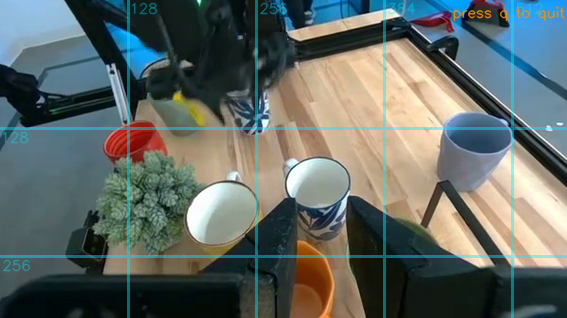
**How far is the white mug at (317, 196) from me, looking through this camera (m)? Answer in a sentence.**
The camera sees the white mug at (317, 196) at a depth of 0.43 meters.

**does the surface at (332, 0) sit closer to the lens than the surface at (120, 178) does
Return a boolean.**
False

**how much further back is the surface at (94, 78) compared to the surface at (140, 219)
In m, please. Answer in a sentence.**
The offset in depth of the surface at (94, 78) relative to the surface at (140, 219) is 2.28 meters.

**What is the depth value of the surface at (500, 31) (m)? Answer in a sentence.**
The surface at (500, 31) appears at a camera distance of 2.36 meters.

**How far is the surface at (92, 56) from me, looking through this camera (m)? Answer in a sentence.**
From the lens, the surface at (92, 56) is about 2.99 meters away.

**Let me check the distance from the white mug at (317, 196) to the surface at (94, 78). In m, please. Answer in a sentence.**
Measured in 3D, the distance from the white mug at (317, 196) to the surface at (94, 78) is 2.91 meters.

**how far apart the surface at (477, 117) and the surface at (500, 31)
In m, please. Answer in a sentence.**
The surface at (500, 31) lies at a distance from the surface at (477, 117) of about 2.56 meters.

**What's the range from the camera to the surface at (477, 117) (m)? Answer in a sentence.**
From the viewpoint of this photo, the surface at (477, 117) is 0.46 meters away.

